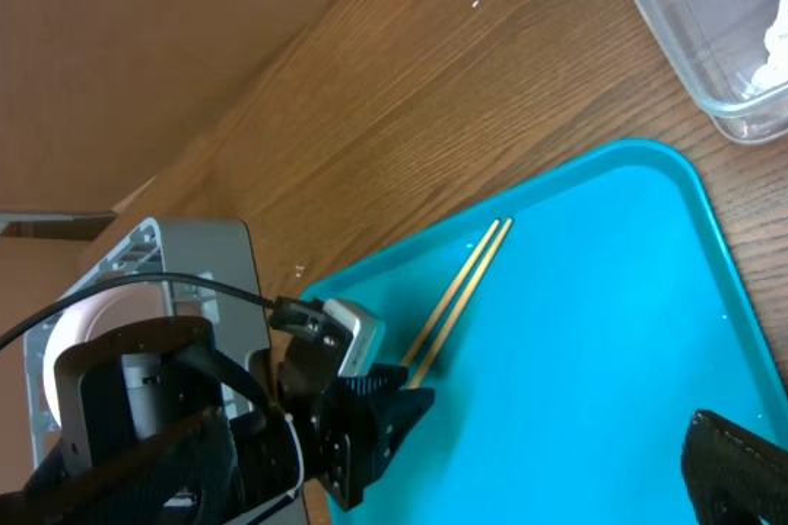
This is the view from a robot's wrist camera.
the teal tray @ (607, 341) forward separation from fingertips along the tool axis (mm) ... 210
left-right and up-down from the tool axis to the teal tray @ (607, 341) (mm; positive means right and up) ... (106, -120)
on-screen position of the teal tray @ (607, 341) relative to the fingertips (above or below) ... above
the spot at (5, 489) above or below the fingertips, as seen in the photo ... below
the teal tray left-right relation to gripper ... right
